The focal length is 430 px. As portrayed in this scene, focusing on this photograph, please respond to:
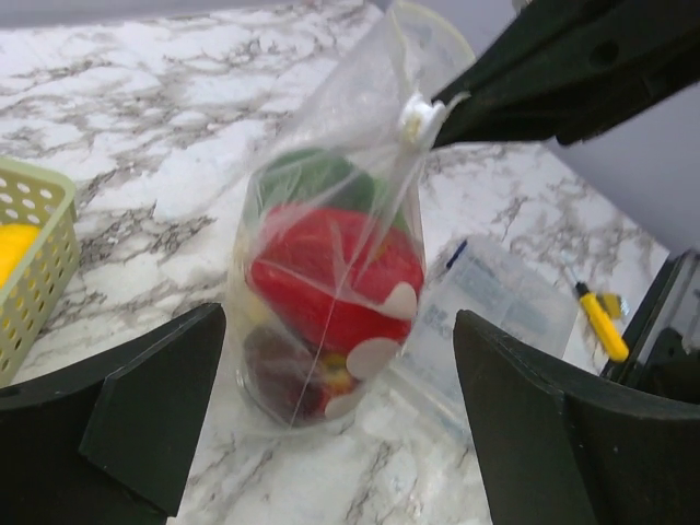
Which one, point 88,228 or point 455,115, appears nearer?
point 455,115

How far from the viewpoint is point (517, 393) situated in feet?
0.300

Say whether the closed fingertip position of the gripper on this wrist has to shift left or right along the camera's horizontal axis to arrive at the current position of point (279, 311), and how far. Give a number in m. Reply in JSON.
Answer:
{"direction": "left", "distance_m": 0.028}

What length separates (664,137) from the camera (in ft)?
2.060

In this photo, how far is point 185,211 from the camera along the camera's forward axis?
1.353ft

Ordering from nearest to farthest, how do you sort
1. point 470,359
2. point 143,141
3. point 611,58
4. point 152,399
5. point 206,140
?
point 152,399 → point 470,359 → point 611,58 → point 143,141 → point 206,140

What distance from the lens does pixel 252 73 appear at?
1.870 feet

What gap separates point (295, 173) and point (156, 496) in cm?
15.2

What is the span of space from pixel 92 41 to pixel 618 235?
756 millimetres

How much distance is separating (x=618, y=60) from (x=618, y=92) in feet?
0.098

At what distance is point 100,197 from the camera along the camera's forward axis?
1.281ft

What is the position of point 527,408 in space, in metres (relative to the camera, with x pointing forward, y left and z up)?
(0.086, -0.035, -0.029)

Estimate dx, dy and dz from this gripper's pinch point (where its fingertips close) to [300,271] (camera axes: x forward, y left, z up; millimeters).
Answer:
(45, 17, 17)

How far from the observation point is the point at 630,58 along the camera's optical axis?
0.469ft

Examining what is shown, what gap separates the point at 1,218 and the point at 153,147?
16.4cm

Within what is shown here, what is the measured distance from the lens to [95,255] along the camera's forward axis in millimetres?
358

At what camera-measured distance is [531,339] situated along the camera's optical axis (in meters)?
0.441

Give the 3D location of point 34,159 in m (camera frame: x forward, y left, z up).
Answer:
(0.391, 0.294, 0.100)

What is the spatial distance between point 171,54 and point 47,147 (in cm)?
21.6

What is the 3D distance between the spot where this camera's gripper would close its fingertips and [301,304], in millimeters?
48

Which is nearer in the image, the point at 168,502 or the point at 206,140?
the point at 168,502

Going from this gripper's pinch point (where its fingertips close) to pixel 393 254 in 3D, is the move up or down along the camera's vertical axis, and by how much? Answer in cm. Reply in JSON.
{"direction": "up", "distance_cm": 2.5}

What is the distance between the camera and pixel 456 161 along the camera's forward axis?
23.93 inches

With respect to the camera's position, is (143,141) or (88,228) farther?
(143,141)

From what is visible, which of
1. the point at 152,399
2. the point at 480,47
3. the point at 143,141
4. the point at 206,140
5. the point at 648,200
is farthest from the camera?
the point at 480,47

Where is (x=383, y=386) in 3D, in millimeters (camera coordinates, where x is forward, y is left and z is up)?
(377, -27, -105)

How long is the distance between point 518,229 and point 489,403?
0.500 m
